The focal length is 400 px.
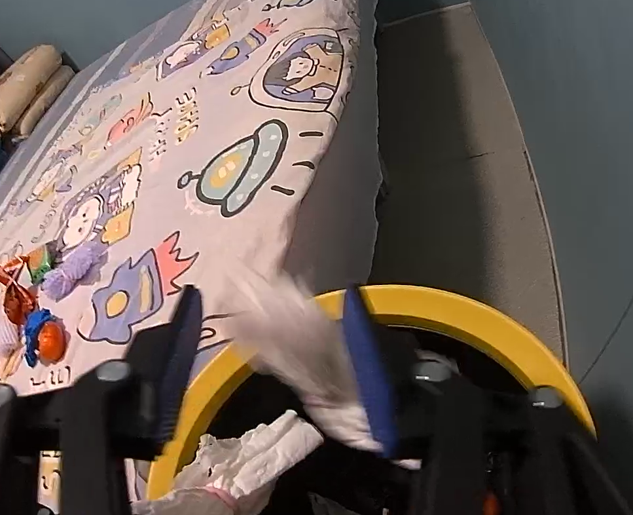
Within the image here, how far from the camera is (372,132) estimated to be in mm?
658

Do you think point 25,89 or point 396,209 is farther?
point 25,89

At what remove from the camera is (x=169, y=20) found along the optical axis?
1.422 meters

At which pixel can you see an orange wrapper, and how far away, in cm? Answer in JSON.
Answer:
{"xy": [14, 289], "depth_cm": 56.1}

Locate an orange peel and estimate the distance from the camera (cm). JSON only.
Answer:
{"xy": [51, 339], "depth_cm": 46.0}

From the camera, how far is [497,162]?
91.2cm

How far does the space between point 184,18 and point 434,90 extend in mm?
981

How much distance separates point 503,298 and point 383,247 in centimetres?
31.2

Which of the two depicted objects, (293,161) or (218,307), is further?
(293,161)

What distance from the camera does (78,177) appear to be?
2.636 feet

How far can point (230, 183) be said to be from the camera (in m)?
0.506

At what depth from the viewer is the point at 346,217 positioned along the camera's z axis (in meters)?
0.521

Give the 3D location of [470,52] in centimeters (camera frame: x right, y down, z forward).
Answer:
(55.0, -67.3, 117.7)

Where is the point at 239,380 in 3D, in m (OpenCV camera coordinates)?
(-0.052, 0.088, 0.272)

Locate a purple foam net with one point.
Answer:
(76, 272)

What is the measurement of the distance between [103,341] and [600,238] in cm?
60.7

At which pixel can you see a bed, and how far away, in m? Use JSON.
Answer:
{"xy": [273, 132], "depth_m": 0.536}

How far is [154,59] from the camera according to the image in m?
1.074

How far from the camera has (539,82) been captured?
1.830 ft

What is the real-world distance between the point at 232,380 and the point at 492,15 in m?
1.090

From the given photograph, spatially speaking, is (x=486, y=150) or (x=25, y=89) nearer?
(x=486, y=150)
